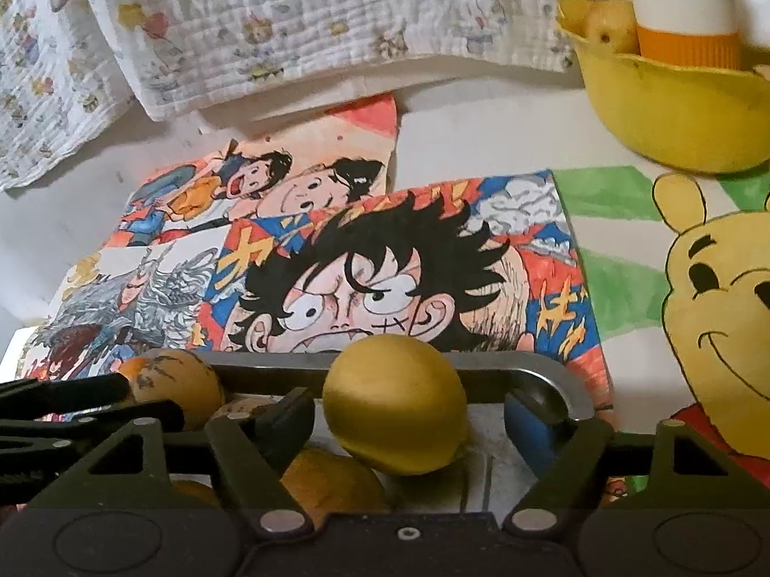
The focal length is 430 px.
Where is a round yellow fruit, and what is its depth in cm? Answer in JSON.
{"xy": [396, 401], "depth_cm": 15.3}
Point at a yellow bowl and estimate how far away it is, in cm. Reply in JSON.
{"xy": [702, 120], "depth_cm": 20.6}
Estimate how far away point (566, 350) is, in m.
0.200
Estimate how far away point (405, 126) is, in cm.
40.4
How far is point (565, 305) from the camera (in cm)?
21.7
